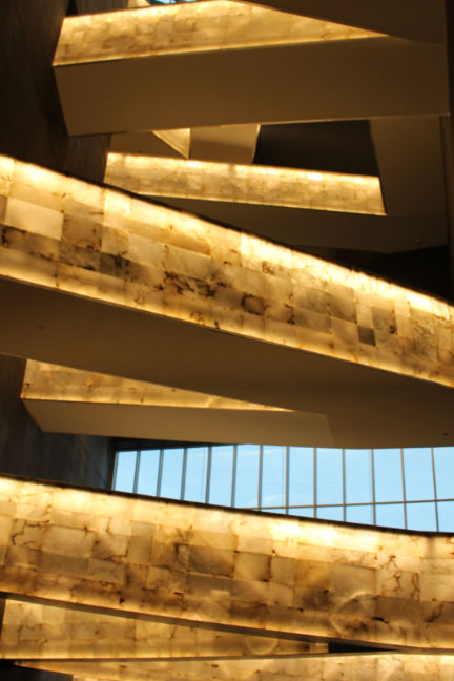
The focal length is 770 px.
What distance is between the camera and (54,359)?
1094cm

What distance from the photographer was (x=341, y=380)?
11401 millimetres

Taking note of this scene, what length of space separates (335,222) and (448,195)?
115 inches

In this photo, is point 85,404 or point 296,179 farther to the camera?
point 296,179

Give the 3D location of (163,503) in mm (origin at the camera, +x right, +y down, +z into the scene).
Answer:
(-931, 2391, 11257)

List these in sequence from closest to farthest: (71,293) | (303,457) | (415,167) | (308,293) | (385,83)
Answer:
(71,293), (308,293), (385,83), (415,167), (303,457)

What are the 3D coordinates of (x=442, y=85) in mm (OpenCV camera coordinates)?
(3866, -4562, 13669)

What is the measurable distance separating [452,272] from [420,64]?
25.6 feet

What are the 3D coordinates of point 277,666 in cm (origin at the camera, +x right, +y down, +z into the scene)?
(109, 697, 1651)

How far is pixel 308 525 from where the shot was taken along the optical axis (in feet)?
37.0

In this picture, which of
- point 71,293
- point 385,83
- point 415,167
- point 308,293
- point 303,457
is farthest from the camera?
point 303,457

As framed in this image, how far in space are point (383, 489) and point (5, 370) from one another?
15.8m

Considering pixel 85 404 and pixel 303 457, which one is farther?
pixel 303 457

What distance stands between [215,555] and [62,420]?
6711 mm

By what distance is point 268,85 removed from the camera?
14.4 metres

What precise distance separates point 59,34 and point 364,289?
8.87m

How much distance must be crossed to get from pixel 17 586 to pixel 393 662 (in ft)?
28.1

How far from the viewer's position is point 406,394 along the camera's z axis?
11.6 metres

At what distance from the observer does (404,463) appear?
26.6 m

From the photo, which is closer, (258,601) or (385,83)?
(258,601)

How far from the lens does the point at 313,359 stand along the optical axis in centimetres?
1084

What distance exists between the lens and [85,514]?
36.4 ft

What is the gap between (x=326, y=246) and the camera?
20.4 meters
